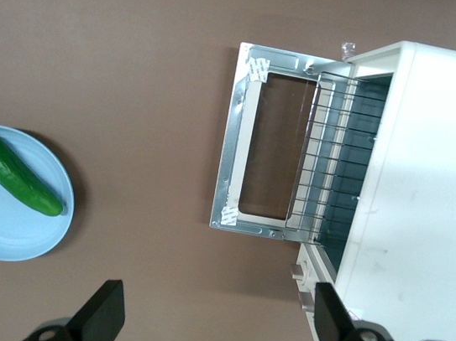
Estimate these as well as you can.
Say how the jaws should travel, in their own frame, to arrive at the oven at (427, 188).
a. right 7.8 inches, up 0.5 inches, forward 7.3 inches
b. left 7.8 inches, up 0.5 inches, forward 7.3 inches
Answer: a. right 7.8 inches, up 0.5 inches, forward 7.3 inches
